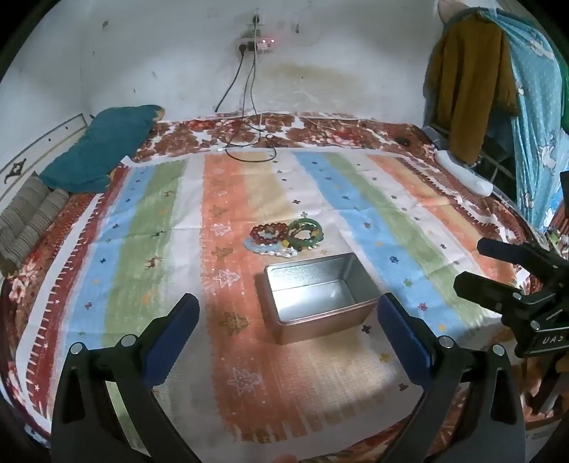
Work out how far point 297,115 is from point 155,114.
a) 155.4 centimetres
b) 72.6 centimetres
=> b) 72.6 centimetres
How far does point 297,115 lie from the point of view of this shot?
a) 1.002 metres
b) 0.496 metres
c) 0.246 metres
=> a) 1.002 metres
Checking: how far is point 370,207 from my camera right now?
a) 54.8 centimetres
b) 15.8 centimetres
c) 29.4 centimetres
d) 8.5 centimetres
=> a) 54.8 centimetres
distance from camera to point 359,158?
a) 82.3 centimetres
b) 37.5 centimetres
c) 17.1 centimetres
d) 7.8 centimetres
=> a) 82.3 centimetres
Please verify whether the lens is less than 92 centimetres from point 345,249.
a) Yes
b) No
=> a) Yes
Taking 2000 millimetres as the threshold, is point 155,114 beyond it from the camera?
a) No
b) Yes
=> a) No
